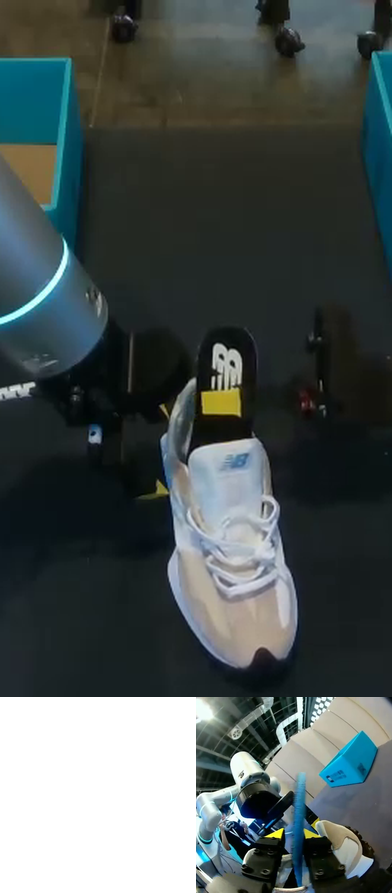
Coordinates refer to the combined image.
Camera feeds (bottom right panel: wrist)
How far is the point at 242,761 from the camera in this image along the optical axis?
221 mm

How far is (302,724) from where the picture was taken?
14.189 ft

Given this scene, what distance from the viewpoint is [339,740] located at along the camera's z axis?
1603mm

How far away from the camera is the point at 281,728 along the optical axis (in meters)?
3.779

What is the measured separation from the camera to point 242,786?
0.608 feet

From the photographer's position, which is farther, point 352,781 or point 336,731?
point 336,731

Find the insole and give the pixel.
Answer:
(299, 832)

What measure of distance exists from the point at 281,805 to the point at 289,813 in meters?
1.925

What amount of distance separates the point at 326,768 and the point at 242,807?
0.463 meters

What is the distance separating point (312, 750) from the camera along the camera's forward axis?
164.6 centimetres

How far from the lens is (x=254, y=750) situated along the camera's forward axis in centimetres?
428.8

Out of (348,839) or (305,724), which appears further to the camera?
(305,724)

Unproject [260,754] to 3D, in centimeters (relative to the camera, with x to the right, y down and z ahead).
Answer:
(-219.0, -273.0, 493.4)

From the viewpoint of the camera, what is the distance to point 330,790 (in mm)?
569

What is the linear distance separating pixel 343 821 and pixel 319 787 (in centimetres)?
161.4

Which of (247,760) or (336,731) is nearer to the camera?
(247,760)

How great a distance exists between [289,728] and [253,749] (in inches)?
100.27

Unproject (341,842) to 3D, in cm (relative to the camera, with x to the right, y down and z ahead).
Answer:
(5.7, 5.6, 8.1)
